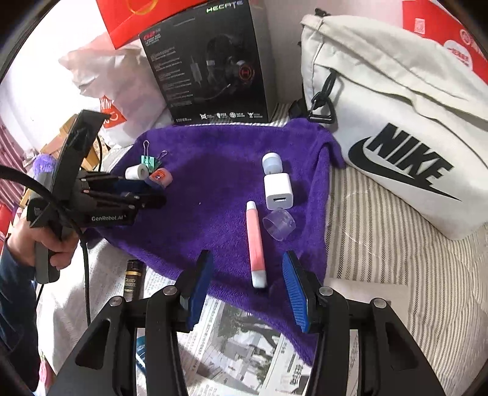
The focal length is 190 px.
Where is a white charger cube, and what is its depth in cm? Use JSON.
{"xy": [278, 193], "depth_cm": 17.8}
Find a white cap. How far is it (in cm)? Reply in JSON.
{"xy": [271, 161], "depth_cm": 21.1}
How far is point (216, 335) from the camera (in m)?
0.138
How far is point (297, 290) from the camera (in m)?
0.082
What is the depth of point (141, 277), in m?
0.180
